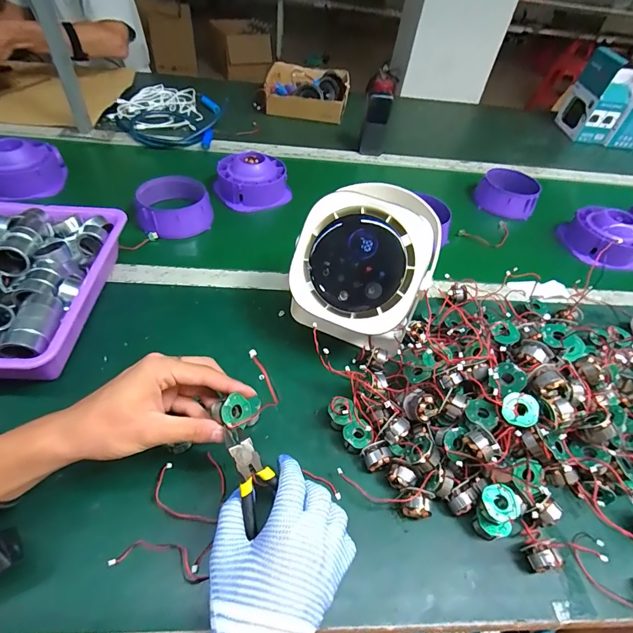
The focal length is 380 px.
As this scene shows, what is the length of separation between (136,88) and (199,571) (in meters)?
1.031

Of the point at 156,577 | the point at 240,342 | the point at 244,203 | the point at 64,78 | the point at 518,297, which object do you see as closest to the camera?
the point at 156,577

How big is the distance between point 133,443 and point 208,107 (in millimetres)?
910

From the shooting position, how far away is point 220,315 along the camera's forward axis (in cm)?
52.4

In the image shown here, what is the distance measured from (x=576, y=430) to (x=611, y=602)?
0.147 metres

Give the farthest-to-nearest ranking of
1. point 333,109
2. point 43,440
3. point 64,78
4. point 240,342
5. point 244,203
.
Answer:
point 333,109
point 64,78
point 244,203
point 240,342
point 43,440

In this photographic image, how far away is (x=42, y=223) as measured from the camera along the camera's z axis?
500mm

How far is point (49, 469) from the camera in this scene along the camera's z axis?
0.956 feet

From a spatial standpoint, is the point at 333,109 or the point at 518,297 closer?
the point at 518,297

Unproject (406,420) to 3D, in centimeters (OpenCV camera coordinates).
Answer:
(9.4, 10.9, 39.4)

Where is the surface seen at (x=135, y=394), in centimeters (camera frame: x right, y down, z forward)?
(-14.7, 6.3, 30.8)

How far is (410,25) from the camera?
6.440 feet

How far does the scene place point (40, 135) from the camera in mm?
764

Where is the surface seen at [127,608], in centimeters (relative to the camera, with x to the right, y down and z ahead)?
(-15.1, 23.4, 30.3)

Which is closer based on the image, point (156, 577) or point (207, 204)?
point (156, 577)

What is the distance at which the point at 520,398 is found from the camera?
0.366 m

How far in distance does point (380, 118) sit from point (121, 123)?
22.22 inches

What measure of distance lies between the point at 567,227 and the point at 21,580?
93.3cm

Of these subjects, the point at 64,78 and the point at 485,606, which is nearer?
the point at 485,606

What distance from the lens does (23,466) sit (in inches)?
11.08

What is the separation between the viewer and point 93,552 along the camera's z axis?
1.056 ft

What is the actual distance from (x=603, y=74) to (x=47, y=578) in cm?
139.4

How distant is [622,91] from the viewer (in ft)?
3.108
